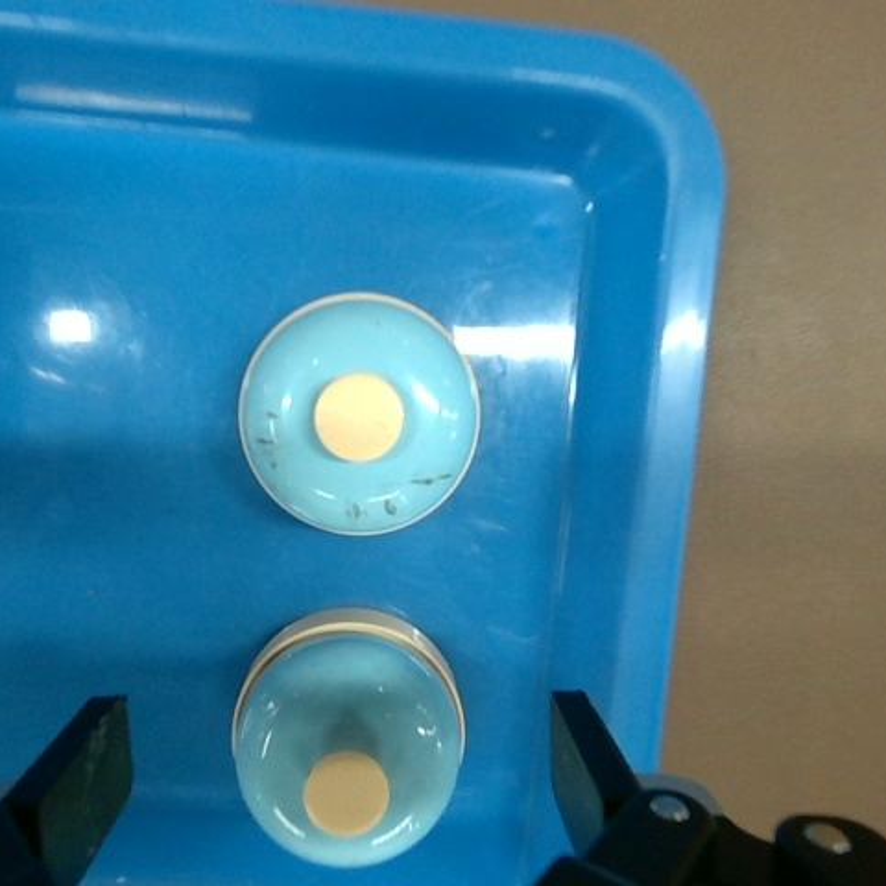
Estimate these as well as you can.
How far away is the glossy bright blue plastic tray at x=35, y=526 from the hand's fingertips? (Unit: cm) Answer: 10.4
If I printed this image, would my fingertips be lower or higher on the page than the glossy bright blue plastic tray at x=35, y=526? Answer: lower
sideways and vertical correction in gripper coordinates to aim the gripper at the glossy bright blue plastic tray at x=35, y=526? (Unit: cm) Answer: left 8.9, then up 3.2
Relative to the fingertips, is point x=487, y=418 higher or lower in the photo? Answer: higher
